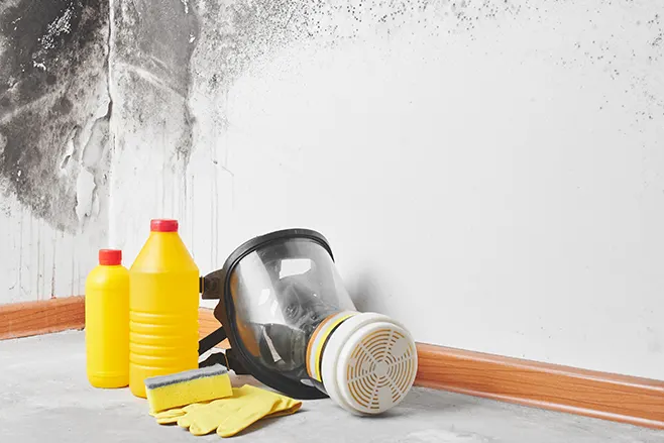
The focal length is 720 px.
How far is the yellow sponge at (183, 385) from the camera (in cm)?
128.0
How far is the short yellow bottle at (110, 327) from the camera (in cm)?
143.5
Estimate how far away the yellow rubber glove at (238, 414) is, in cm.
124.5
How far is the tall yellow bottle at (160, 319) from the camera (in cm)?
136.9
